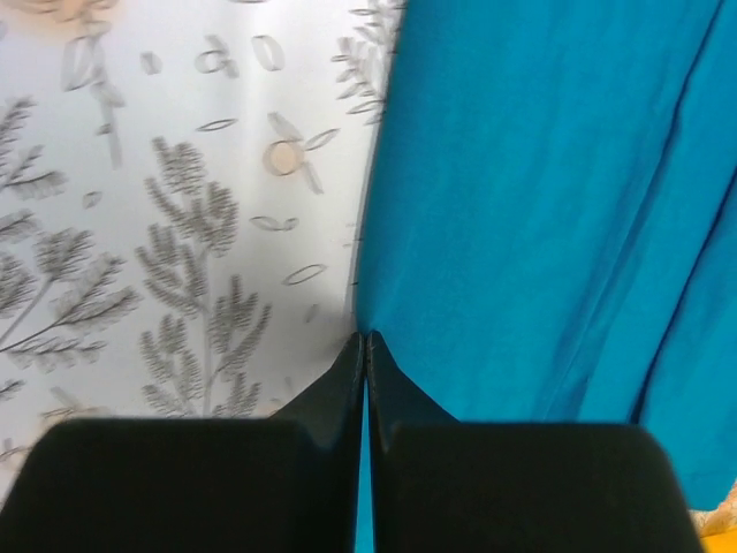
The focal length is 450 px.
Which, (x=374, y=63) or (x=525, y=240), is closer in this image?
(x=374, y=63)

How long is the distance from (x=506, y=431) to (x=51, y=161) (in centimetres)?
11.8

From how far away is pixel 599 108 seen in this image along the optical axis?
0.142m

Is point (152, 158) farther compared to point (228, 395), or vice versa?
point (228, 395)

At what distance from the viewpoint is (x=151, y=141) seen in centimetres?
11.0

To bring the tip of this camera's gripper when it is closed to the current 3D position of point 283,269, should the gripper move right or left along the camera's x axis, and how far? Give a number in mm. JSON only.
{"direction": "left", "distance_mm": 24}

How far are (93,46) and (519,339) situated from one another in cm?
15.4

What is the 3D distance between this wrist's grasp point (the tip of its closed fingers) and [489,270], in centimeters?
4.8

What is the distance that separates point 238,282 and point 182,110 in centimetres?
4.8

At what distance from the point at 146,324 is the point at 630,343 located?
18.2cm

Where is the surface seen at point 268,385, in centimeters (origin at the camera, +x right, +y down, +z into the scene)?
(-3.3, 3.4, 14.8)

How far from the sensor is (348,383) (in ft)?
0.320

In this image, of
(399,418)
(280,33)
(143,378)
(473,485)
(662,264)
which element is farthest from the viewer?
(662,264)

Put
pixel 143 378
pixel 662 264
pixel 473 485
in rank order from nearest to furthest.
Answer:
pixel 473 485 → pixel 143 378 → pixel 662 264

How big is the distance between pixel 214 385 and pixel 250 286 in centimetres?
3.6

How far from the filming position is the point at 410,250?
0.142m

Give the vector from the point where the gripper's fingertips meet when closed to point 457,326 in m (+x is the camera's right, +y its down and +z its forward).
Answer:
(0.032, -0.003, 0.009)

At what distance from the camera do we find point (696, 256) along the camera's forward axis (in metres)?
0.178

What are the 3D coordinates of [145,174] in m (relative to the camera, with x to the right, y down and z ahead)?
(-0.056, -0.027, 0.113)

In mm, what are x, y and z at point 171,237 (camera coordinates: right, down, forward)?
(-53, -12, 121)

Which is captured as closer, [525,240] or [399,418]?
[399,418]

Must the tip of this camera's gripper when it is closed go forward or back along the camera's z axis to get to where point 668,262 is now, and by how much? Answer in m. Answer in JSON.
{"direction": "forward", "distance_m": 0.026}

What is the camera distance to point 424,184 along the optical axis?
0.443 ft

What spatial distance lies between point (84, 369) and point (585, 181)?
0.166m

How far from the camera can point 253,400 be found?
14.9 centimetres

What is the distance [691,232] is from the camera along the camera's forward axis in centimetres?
17.2

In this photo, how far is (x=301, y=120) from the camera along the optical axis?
11.9 cm
